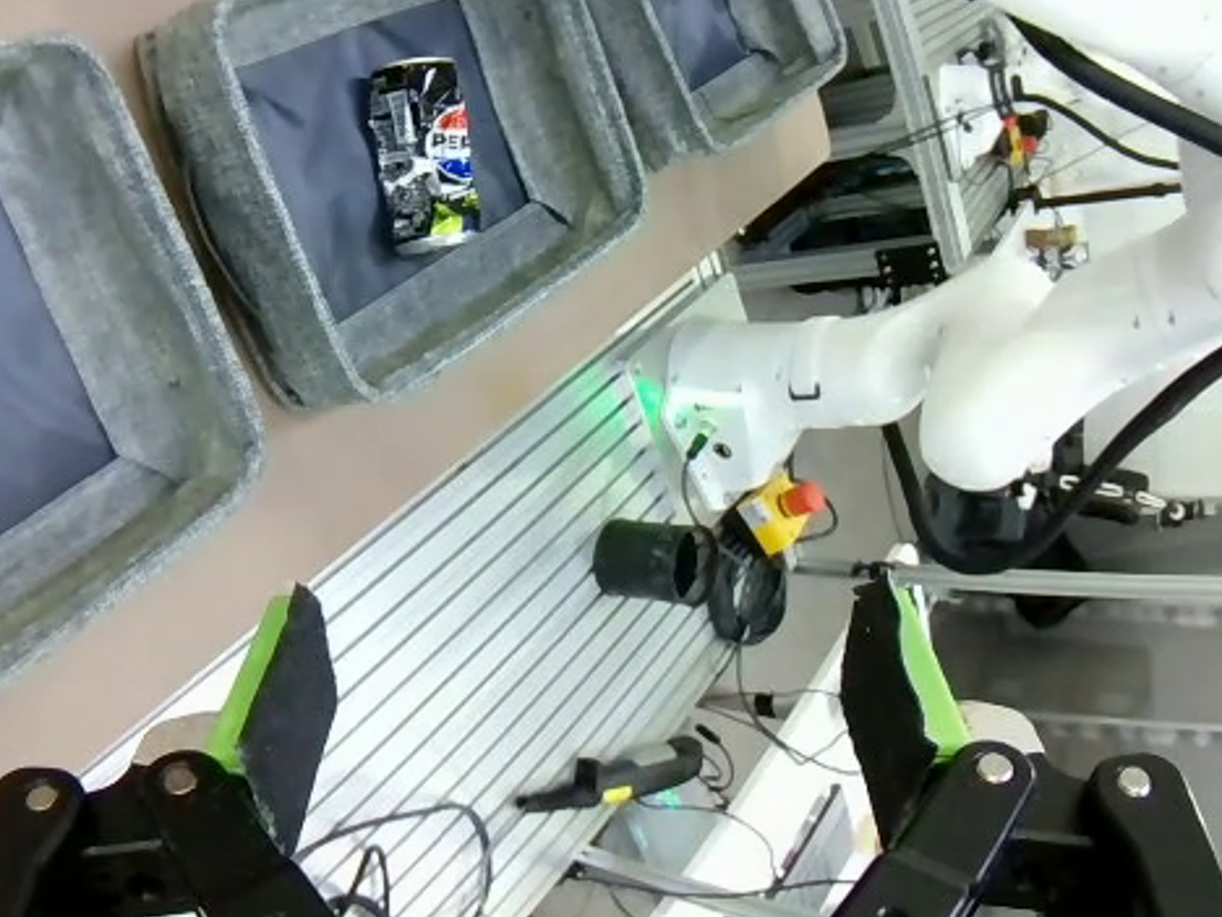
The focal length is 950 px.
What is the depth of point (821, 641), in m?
1.202
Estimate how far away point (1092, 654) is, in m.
2.958
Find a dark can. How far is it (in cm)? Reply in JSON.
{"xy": [416, 108], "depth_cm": 53.9}
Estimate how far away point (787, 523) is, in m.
1.051
